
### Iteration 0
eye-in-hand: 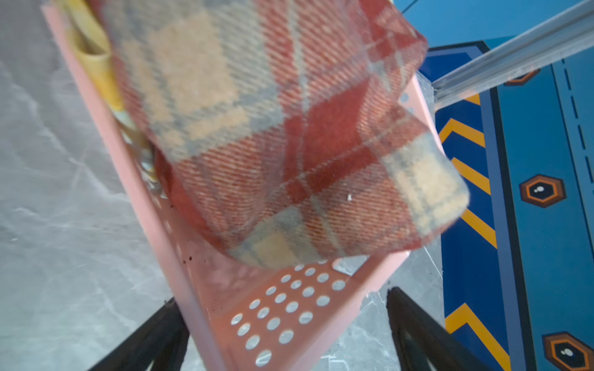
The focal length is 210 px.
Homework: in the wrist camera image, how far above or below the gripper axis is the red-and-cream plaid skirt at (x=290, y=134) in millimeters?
Estimate: 70 mm up.
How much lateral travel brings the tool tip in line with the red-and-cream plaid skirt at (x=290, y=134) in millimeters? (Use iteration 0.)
That's 1 mm right.

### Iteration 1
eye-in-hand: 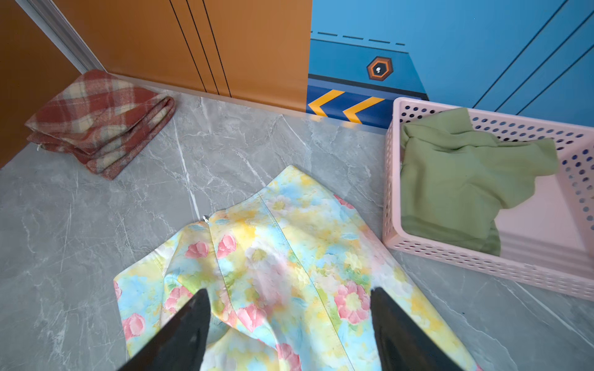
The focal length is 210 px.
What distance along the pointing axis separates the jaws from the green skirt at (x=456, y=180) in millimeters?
It's 227 mm.
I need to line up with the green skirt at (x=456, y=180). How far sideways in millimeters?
Something like 265 mm right.
